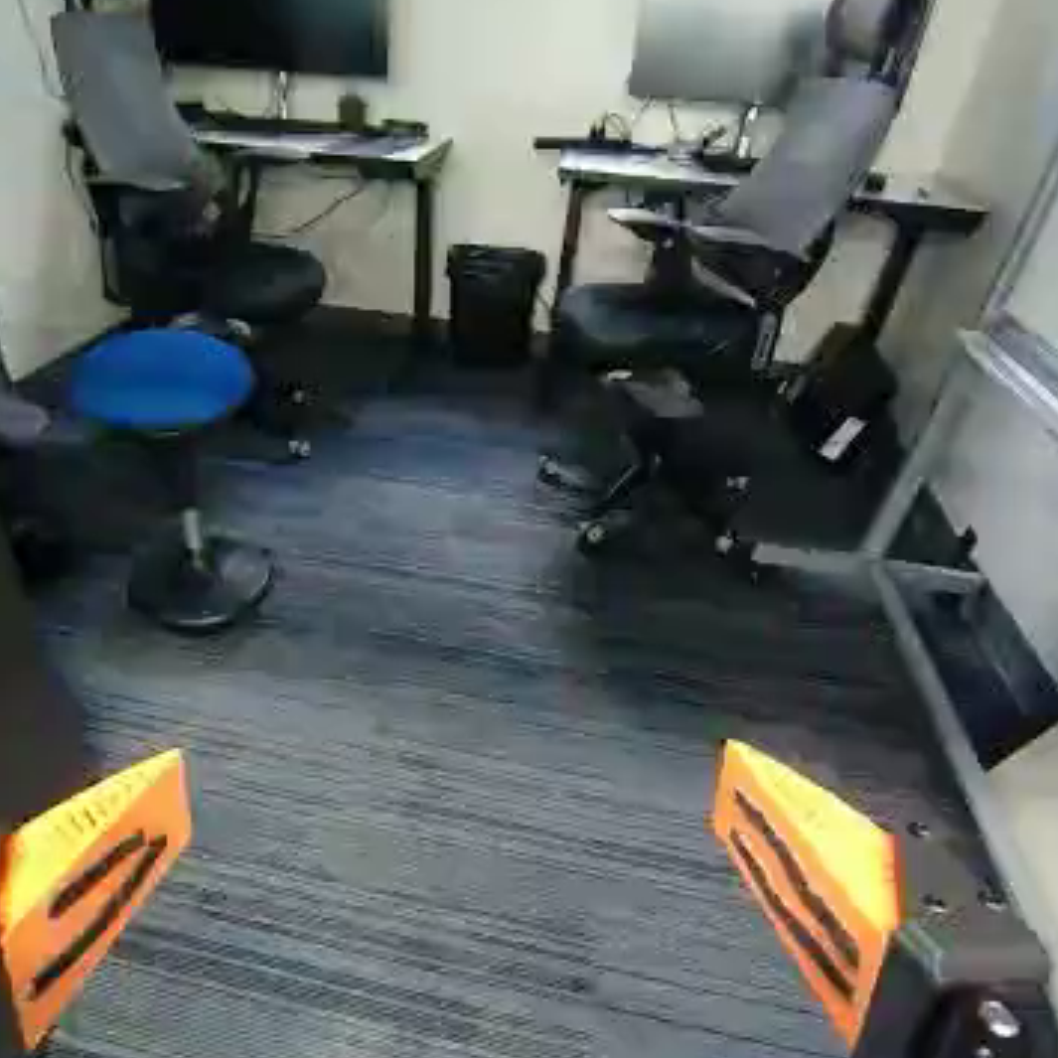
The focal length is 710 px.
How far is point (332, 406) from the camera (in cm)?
247.5
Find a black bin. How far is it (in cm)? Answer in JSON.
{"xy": [493, 281], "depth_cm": 263.6}
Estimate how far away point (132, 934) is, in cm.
105.4
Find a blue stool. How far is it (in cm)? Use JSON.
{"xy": [156, 385], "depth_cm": 125.5}
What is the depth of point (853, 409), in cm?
225.3
